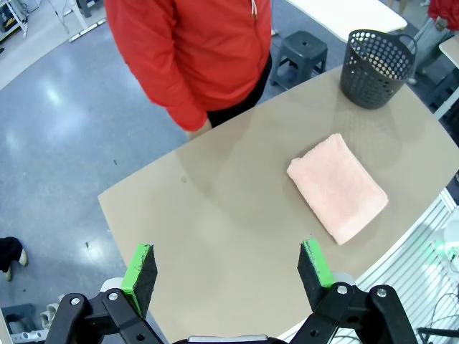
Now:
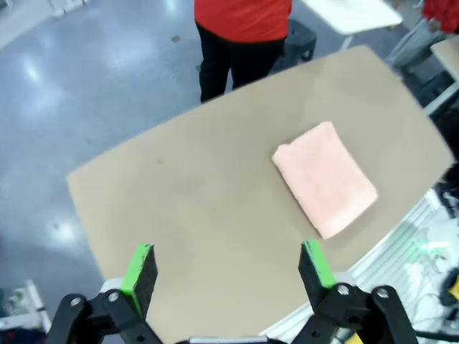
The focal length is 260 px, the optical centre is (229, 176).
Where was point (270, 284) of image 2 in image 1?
[289, 289]
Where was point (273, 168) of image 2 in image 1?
[288, 180]
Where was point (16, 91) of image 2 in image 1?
[40, 115]
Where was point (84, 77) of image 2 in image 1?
[106, 100]
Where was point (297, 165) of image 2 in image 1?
[310, 177]
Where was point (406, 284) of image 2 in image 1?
[424, 285]
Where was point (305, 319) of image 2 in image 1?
hidden
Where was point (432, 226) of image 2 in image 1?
[448, 227]
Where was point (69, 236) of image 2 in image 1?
[100, 253]
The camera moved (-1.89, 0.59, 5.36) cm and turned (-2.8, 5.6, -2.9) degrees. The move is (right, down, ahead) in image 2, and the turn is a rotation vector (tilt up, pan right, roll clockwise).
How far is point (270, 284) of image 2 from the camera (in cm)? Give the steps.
Match in image 1: (289, 289)
Lens distortion: too large to triangulate
Depth by eye ≈ 57.5 cm
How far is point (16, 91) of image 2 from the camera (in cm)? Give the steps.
Match in image 1: (40, 115)
Lens distortion: too large to triangulate
Depth by eye ≈ 170.0 cm
